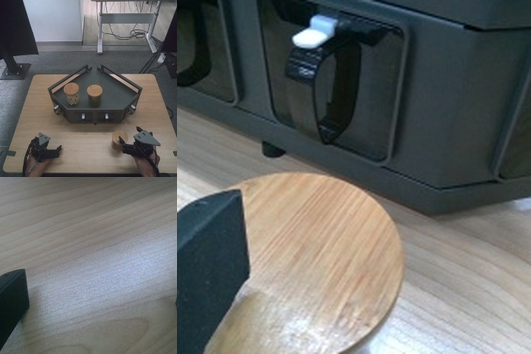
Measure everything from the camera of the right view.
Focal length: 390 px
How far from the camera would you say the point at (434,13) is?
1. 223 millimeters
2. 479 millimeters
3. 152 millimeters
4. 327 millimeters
3
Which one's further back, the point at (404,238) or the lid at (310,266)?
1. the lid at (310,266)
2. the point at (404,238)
2
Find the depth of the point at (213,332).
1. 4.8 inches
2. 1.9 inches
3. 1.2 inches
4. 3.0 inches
4
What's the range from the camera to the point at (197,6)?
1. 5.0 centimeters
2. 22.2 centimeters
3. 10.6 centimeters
2
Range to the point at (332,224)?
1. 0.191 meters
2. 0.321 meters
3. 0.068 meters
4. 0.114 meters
4
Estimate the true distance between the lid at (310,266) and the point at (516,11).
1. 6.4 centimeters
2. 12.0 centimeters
2
